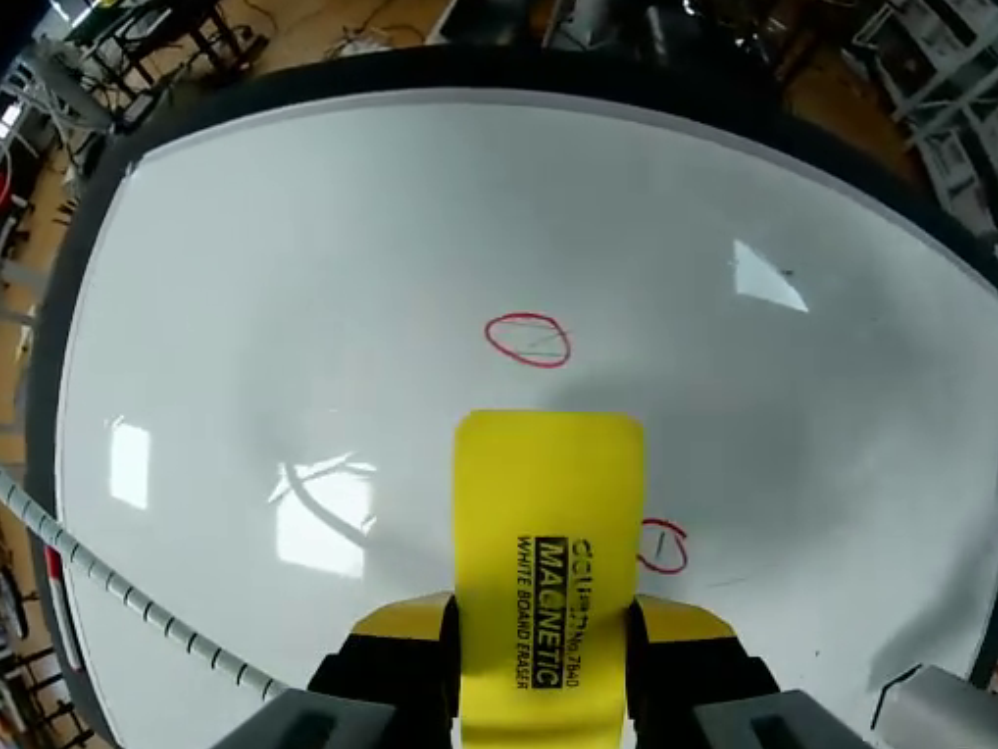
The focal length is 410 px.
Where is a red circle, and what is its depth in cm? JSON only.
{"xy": [522, 314], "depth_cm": 17.9}
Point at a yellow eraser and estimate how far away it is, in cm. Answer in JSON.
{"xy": [548, 481], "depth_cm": 9.5}
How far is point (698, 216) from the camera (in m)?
0.188
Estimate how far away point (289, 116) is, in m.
0.179
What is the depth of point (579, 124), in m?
0.188
